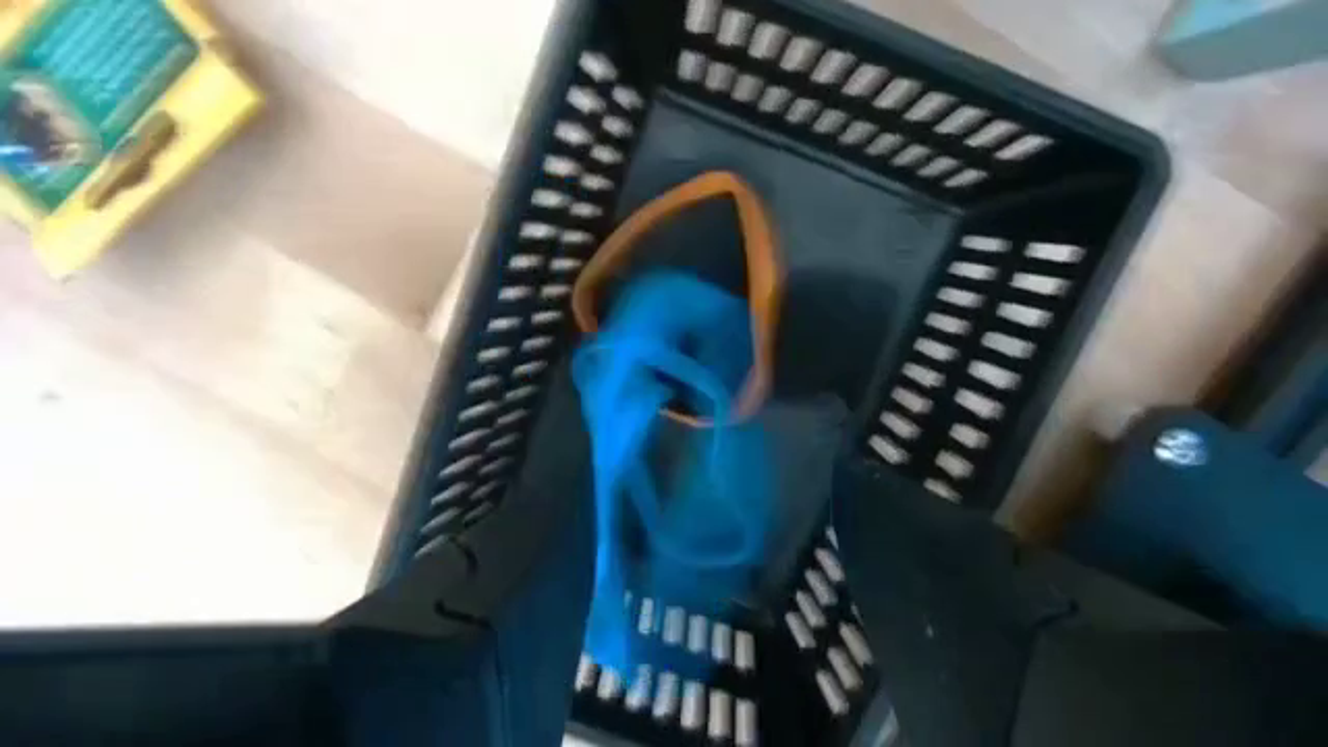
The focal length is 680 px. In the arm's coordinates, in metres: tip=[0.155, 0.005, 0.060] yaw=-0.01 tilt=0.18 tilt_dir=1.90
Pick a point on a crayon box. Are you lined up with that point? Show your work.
Crayon box: pixel (94, 125)
Spot straight below the gripper: (718, 396)
Error right in the picture ≈ -0.155 m
Error up in the picture ≈ 0.067 m
Picture right, in the arm's axes = (cos(yaw), sin(yaw)) = (cos(-0.01), sin(-0.01)) = (1.000, -0.010)
Picture up, in the arm's axes = (-sin(yaw), cos(yaw)) = (0.010, 1.000)
Move = error right × picture right + error up × picture up = -0.155 × (1.000, -0.010) + 0.067 × (0.010, 1.000) = (-0.154, 0.069) m
New position = tip + move = (0.155, 0.005) + (-0.154, 0.069) = (0.001, 0.074) m
Distance to move = √((-0.154)² + 0.069²) = 0.169 m
Lined up (within 0.02 m)? 0.169 ≥ 0.02, so no
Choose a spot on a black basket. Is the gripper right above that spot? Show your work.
Black basket: pixel (997, 250)
Spot straight below the gripper: (718, 396)
Error right in the picture ≈ 0.064 m
Error up in the picture ≈ 0.037 m
Picture right, in the arm's axes = (cos(yaw), sin(yaw)) = (cos(-0.01), sin(-0.01)) = (1.000, -0.010)
Picture up, in the arm's axes = (-sin(yaw), cos(yaw)) = (0.010, 1.000)
Move = error right × picture right + error up × picture up = 0.064 × (1.000, -0.010) + 0.037 × (0.010, 1.000) = (0.064, 0.036) m
New position = tip + move = (0.155, 0.005) + (0.064, 0.036) = (0.219, 0.041) m
Distance to move = √(0.064² + 0.036²) = 0.073 m
Lined up (within 0.02 m)? 0.073 ≥ 0.02, so no
